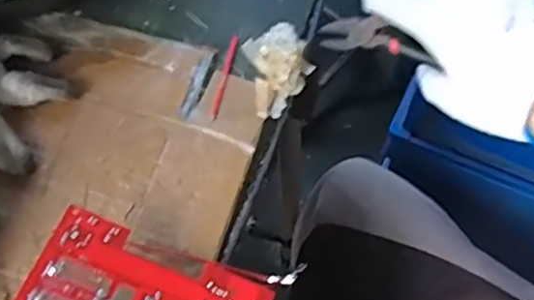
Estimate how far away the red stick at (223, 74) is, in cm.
44.0
